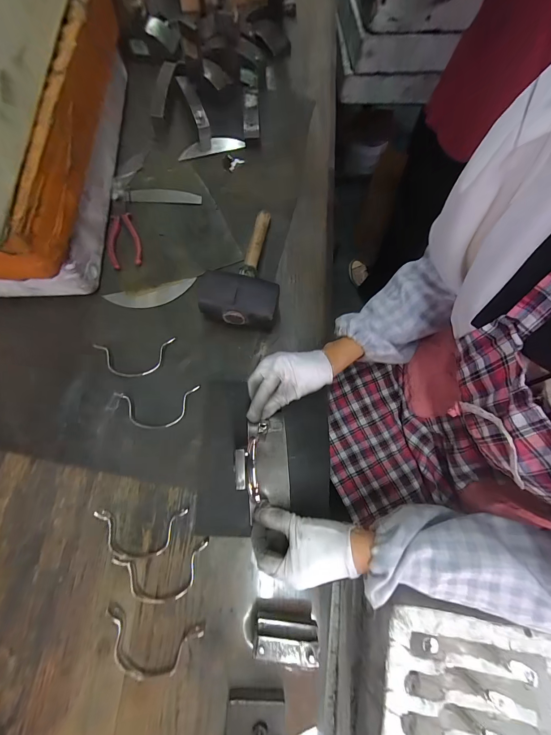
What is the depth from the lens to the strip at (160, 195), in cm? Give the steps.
Edge pixels: (127, 195), (202, 198)
Real size parallel to the image plane ≈ 14.1 cm
Apparent size = √((202 - 127)² + (198 - 195)²) = 75 px
Focal length ≈ 290 px
Depth = focal length · real size / apparent size = 290 · 14.1 / 75 = 54.5 cm
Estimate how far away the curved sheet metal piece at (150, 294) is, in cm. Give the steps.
Edge pixels: (104, 298), (196, 280)
Real size parallel to the image plane ≈ 15.9 cm
Apparent size = √((196 - 104)² + (298 - 280)²) = 94 px
Depth = focal length · real size / apparent size = 290 · 15.9 / 94 = 49.1 cm
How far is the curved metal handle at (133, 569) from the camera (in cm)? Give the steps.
Edge pixels: (111, 558), (208, 545)
Real size parallel to the image plane ≈ 12.4 cm
Apparent size = √((208 - 111)² + (558 - 545)²) = 98 px
Depth = focal length · real size / apparent size = 290 · 12.4 / 98 = 36.7 cm
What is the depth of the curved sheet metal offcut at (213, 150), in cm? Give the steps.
Edge pixels: (178, 158), (245, 144)
Real size parallel to the image plane ≈ 13.8 cm
Apparent size = √((245 - 178)² + (158 - 144)²) = 68 px
Depth = focal length · real size / apparent size = 290 · 13.8 / 68 = 58.9 cm
